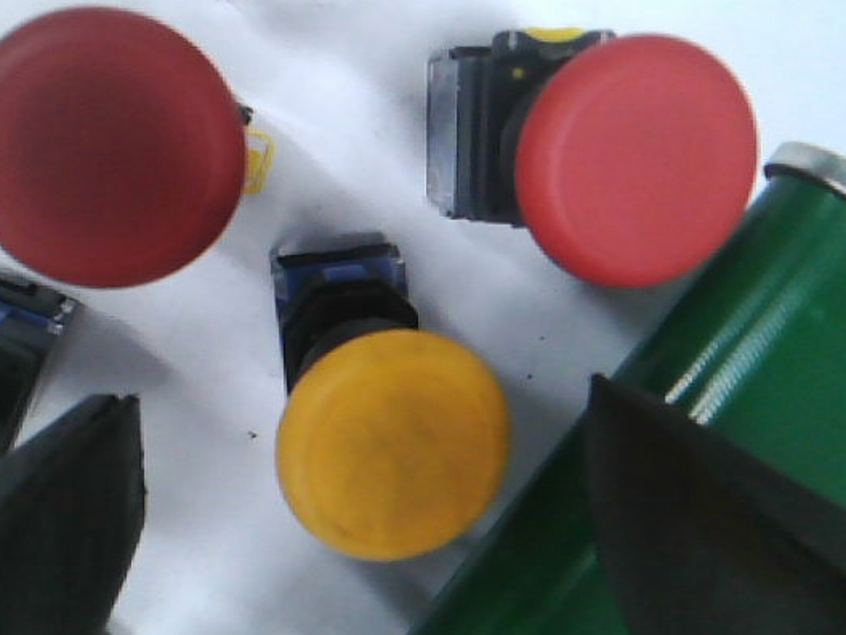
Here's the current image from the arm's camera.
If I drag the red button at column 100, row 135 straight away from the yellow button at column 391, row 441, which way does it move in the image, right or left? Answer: left
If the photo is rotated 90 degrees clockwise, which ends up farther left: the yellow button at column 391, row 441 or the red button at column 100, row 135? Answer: the yellow button
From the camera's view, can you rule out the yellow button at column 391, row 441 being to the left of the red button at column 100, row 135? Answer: yes
